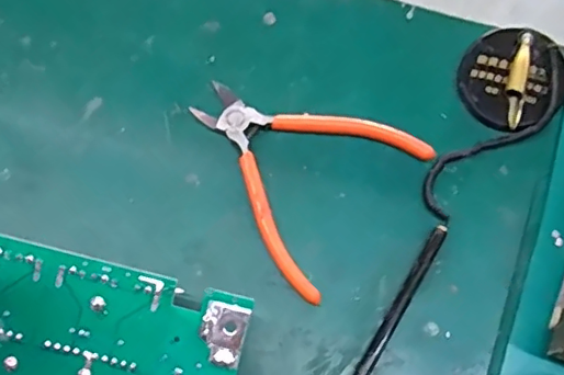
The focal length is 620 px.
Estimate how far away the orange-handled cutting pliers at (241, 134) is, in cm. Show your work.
Opposite edges: (189, 108), (434, 156)
Real size parallel to the image plane ≈ 15.9 cm
Apparent size = √((434 − 189)² + (156 − 108)²) = 250 px
Distance from the camera = focal length × real size / apparent size = 620 × 15.9 / 250 = 39.4 cm
